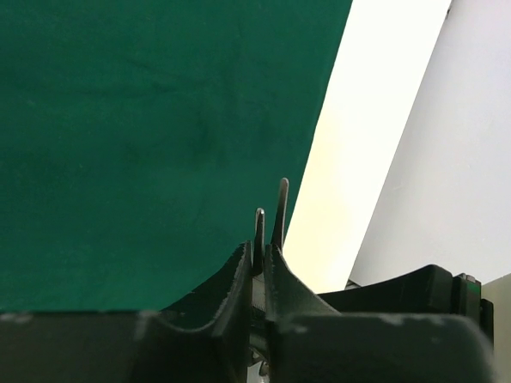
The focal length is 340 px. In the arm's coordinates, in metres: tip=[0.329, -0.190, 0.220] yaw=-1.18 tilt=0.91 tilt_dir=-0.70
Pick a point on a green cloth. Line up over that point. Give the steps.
Green cloth: pixel (157, 118)
Going straight down, the gripper lands at: (80, 148)
Error right in the image ≈ 0.070 m
Error up in the image ≈ 0.011 m
Image right, in the arm's axes = (cos(yaw), sin(yaw)) = (cos(-1.18), sin(-1.18)) = (0.381, -0.925)
Image up, in the arm's axes = (-sin(yaw), cos(yaw)) = (0.925, 0.381)
Move = error right * image right + error up * image up = 0.070 * (0.381, -0.925) + 0.011 * (0.925, 0.381) = (0.037, -0.061) m
Target = tip + move = (0.329, -0.190) + (0.037, -0.061) = (0.366, -0.251) m
Length of the move = sqrt(0.037^2 + (-0.061)^2) = 0.071 m
Lined up before the move (within 0.02 m)? 0.071 >= 0.02, so no
